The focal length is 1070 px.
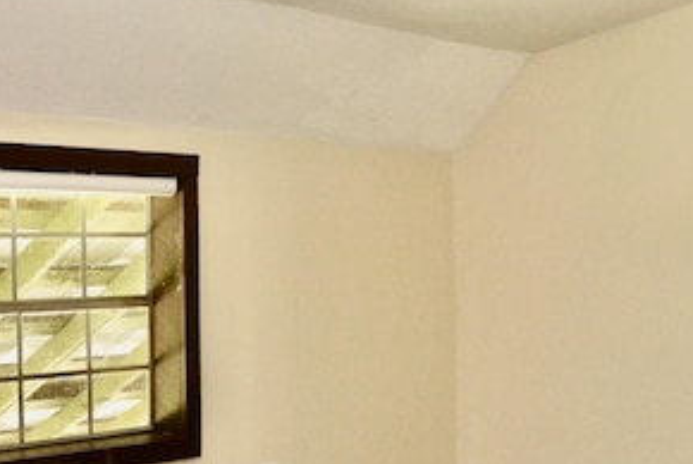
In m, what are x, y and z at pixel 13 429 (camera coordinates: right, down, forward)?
(-1.35, 0.80, 4.19)

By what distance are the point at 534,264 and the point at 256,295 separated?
125 cm

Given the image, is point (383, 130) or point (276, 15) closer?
point (276, 15)

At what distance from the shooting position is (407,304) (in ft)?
15.5

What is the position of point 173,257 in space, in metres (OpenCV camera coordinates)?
(-0.64, 0.09, 3.92)

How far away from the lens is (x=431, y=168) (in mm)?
4884

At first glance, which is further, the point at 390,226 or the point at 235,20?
the point at 390,226

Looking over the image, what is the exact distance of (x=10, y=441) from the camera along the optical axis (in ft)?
13.6

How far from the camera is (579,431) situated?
4.50 meters

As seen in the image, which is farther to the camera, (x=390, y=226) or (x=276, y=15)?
(x=390, y=226)

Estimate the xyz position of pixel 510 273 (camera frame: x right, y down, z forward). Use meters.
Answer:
(0.69, 0.19, 4.76)

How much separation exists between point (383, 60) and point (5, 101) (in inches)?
59.0

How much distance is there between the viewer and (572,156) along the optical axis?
456 centimetres

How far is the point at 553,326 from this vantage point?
460 centimetres

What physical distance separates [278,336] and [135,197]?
0.79 metres

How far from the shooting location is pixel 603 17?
13.8 feet

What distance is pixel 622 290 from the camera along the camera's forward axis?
4.39 meters

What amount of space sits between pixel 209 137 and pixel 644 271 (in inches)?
68.6

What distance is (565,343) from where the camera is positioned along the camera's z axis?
4.56 m

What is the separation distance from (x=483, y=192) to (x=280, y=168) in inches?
41.6

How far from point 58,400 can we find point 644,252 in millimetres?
2366
